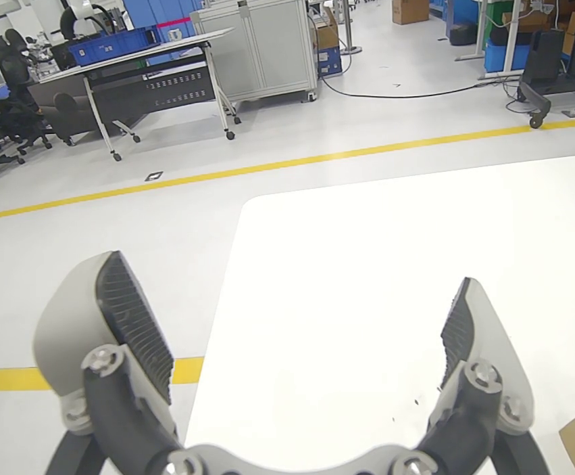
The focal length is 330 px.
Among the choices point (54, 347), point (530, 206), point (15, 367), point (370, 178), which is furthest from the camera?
point (370, 178)

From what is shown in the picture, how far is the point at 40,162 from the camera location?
367.9 centimetres

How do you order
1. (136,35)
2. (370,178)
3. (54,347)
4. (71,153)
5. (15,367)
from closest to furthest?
1. (54,347)
2. (15,367)
3. (370,178)
4. (136,35)
5. (71,153)

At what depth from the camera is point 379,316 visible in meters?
0.336

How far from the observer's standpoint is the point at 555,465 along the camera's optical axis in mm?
202

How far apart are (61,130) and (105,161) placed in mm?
913

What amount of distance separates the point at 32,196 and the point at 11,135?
1646 millimetres

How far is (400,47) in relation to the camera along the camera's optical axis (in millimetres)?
4047

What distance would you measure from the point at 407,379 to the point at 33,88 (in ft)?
14.489

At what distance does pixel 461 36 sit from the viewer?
3639mm

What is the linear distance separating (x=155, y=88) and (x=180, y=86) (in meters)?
0.220

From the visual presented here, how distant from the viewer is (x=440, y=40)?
396.7cm

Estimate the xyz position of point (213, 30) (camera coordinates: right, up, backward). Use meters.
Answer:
(-0.679, 1.901, -3.106)

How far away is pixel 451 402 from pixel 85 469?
88 millimetres

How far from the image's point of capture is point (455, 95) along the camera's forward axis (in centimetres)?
266.4

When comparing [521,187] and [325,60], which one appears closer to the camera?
[521,187]

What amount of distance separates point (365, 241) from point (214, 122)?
10.838 ft

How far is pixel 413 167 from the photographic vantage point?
1986 millimetres

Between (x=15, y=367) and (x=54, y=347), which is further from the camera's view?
(x=15, y=367)

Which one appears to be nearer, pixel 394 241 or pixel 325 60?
pixel 394 241

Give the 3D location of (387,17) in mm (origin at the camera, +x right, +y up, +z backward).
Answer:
(1684, 3698, -5523)

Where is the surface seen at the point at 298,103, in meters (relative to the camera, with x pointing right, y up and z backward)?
(0.110, 1.319, -3.296)

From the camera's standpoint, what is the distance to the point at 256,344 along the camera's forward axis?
343 millimetres
